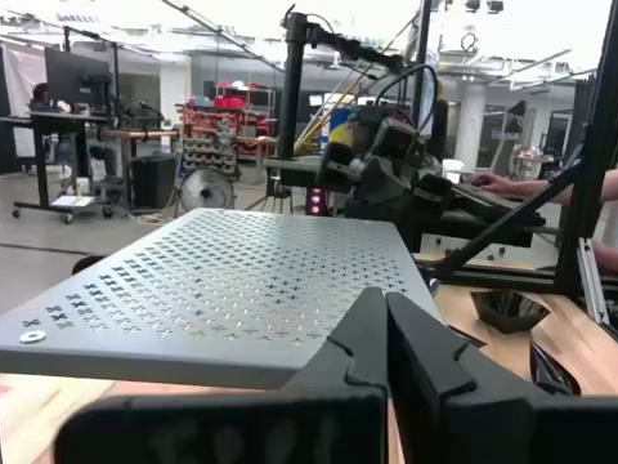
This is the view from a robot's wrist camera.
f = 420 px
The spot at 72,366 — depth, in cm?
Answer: 18.5
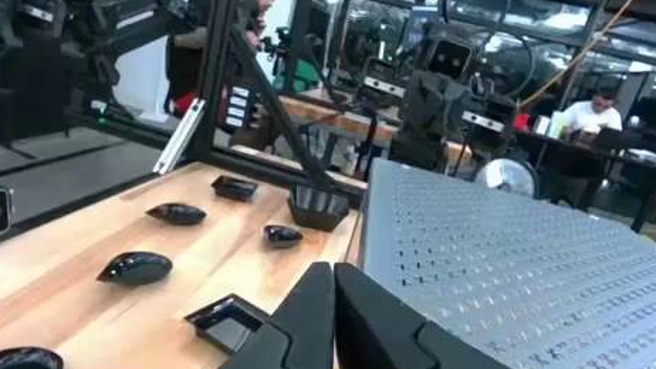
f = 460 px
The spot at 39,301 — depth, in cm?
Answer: 34.8
